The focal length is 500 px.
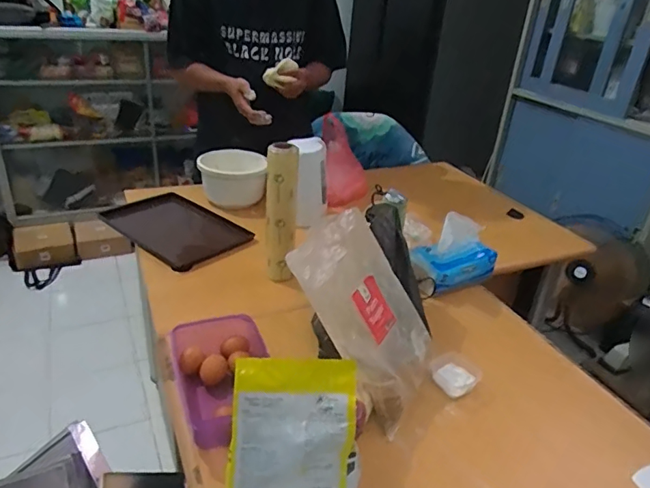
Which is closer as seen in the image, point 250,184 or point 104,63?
point 250,184

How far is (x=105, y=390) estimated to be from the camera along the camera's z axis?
1757 millimetres

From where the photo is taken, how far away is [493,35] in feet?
7.917

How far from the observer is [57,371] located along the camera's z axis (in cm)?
195.6

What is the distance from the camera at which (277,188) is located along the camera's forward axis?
105.2cm

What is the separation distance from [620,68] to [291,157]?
1667mm

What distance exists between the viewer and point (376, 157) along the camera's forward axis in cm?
209.3

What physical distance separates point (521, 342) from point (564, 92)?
5.721 ft

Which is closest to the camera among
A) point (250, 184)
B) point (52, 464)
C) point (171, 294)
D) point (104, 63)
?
point (52, 464)

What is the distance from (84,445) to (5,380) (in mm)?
1314

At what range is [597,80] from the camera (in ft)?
6.879

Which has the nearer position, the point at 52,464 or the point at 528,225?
the point at 52,464

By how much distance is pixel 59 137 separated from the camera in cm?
259.7

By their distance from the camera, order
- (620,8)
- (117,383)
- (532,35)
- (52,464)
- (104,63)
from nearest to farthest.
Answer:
(52,464) < (117,383) < (620,8) < (532,35) < (104,63)

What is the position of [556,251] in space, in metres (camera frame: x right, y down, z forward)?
(0.678, 0.023, 1.459)

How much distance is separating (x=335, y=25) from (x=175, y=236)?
2.783 ft

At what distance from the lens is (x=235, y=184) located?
1515 millimetres

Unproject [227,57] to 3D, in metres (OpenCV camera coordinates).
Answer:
(-0.296, -0.565, 1.516)

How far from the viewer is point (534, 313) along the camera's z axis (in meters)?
1.555

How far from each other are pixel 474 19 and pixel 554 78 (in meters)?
0.466

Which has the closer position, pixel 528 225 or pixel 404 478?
pixel 404 478

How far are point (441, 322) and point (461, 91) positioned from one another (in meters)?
1.871

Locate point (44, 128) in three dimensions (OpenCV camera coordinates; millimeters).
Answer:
(-1433, -588, 2551)
